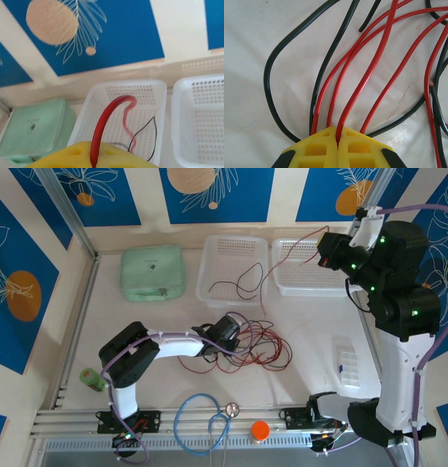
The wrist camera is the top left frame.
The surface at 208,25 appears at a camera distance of 58.5 cm.
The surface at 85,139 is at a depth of 66.6 cm.
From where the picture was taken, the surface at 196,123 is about 63.4 cm away.
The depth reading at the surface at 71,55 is 73.3 cm.
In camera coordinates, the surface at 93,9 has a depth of 58.7 cm.
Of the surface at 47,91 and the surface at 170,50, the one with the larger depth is the surface at 47,91.
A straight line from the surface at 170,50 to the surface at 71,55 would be 33.1 cm long.
